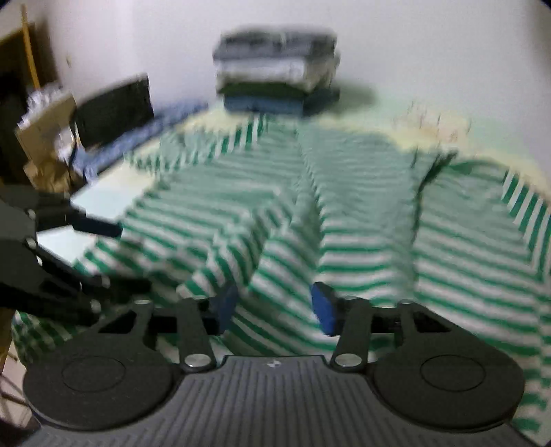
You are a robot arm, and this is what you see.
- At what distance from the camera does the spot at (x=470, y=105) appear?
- 433 millimetres.
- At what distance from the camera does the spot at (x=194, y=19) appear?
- 609 millimetres.
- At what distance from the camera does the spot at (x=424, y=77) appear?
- 462 millimetres.
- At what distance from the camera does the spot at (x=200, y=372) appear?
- 52 millimetres.
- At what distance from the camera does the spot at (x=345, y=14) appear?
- 445 millimetres.
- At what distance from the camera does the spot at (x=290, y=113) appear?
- 449 millimetres.
